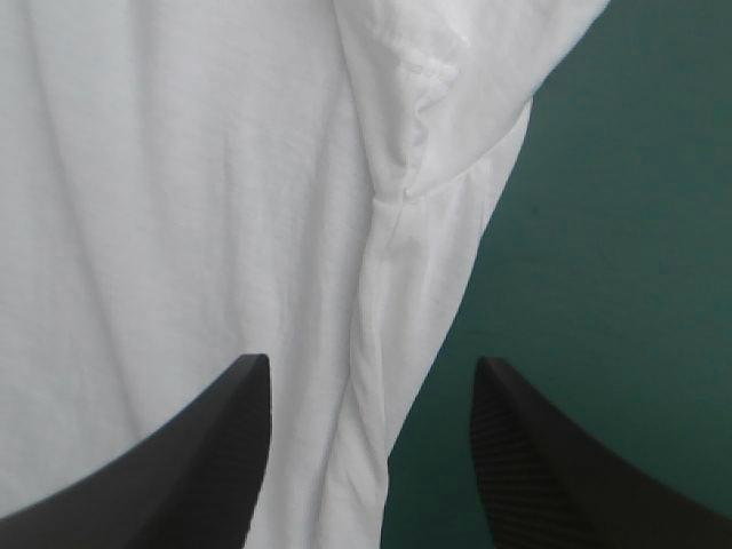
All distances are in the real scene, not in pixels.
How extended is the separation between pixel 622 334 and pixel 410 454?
9.9cm

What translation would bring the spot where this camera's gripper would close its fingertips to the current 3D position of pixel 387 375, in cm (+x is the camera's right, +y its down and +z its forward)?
(0.8, 2.0, 10.9)

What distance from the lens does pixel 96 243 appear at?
9.03 inches

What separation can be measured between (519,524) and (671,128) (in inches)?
7.04

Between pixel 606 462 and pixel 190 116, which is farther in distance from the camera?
pixel 190 116

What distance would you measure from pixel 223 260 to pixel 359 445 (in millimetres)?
95

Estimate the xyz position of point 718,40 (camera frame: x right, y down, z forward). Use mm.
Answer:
(132, -77, 212)

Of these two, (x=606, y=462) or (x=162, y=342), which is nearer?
(x=606, y=462)

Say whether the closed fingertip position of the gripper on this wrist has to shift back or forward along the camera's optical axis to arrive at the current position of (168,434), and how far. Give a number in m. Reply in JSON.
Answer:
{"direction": "back", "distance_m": 0.036}

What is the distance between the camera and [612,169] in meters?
0.218

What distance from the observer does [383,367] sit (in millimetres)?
231

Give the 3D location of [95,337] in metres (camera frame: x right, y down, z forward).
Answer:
(-0.111, 0.037, 0.235)

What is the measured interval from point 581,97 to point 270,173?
0.123 meters

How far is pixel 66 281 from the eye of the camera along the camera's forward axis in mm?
232

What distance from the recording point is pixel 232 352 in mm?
234

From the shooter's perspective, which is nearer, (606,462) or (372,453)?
(606,462)

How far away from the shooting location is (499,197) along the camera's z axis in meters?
0.221

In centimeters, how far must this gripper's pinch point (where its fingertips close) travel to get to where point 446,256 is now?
11.0

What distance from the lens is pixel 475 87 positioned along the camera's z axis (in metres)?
0.215

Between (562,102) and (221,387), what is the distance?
0.173 metres

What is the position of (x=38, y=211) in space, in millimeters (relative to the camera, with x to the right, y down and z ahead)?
(-131, -15, 229)

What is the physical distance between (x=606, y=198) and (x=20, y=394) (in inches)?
9.92

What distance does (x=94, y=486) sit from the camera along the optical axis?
0.072 m

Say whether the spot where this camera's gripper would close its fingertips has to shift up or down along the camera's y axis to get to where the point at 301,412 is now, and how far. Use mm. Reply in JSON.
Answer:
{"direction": "down", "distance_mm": 36}

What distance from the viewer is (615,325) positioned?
22.7cm
